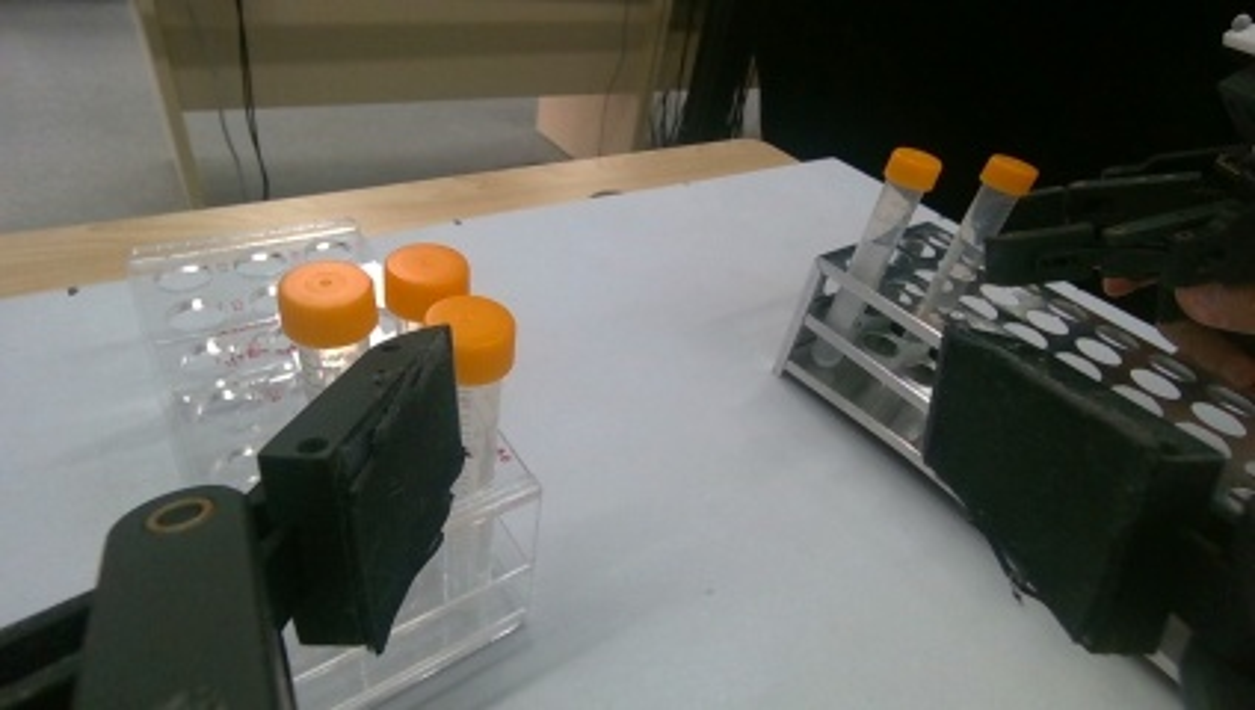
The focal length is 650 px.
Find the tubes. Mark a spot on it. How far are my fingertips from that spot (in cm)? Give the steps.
Where the fingertips would meet: at (681, 397), depth ≈ 11.4 cm
Tubes: at (427, 291), depth ≈ 15.4 cm
Forward = object depth - fingertip depth = 15.4 - 11.4 = 4.0 cm
Right of the fingertips ≈ -5.7 cm
Down from the fingertips ≈ -2.3 cm
Distance = √(forward² + right² + down²) = √(4.0² + (-5.7)² + (-2.3)²) = 7.3 cm
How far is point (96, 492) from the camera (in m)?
0.23
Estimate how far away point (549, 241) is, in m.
0.42
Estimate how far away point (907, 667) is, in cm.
22.9
